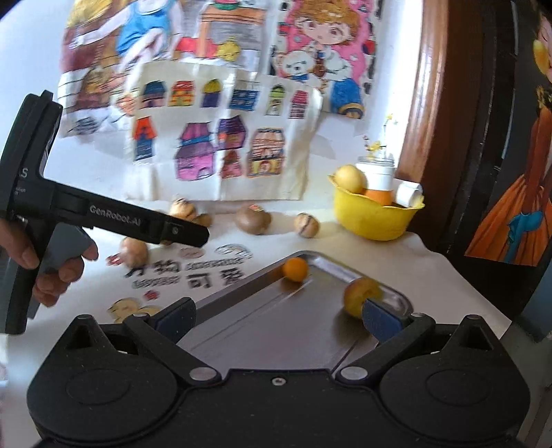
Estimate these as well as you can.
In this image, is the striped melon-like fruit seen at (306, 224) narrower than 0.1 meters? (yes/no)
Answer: Yes
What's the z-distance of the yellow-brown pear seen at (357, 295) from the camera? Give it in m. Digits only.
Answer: 0.286
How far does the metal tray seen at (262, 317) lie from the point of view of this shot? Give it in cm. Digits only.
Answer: 29.8
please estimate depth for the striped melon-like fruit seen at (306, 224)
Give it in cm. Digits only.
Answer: 46.2
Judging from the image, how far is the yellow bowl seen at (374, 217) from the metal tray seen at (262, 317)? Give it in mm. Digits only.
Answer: 284
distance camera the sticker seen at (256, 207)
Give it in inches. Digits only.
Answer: 18.1
